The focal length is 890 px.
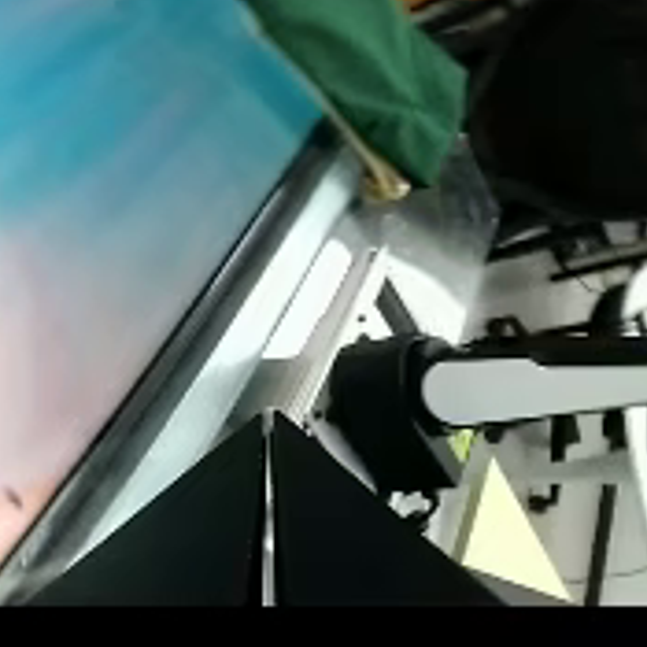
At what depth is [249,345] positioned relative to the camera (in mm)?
719

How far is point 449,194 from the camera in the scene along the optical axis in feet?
3.655

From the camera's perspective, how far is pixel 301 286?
2.672 feet

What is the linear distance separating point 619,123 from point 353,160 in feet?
2.677

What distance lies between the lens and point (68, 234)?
0.605 meters

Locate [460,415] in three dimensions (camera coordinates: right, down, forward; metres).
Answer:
(0.109, 0.074, 0.719)

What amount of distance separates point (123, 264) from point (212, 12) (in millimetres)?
283

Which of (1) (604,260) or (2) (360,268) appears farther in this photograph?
(1) (604,260)

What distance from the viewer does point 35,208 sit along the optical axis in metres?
0.585

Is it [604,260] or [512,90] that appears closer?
[512,90]

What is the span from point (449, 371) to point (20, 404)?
0.333 m

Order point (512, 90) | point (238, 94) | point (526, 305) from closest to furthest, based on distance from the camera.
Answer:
point (238, 94)
point (512, 90)
point (526, 305)

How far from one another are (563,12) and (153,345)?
114.6 centimetres

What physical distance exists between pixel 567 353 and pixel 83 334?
1.189ft

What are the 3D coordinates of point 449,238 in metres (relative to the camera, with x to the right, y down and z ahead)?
(0.152, -0.103, 1.088)

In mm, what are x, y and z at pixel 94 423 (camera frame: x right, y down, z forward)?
(-155, 68, 595)

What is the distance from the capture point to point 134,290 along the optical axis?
650 millimetres

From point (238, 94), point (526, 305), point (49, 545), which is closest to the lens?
point (49, 545)

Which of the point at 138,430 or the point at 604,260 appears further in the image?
the point at 604,260

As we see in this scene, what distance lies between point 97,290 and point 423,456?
307 millimetres

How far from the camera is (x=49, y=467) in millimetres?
558

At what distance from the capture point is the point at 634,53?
1.482 metres

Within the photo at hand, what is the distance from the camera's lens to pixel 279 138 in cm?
84.5
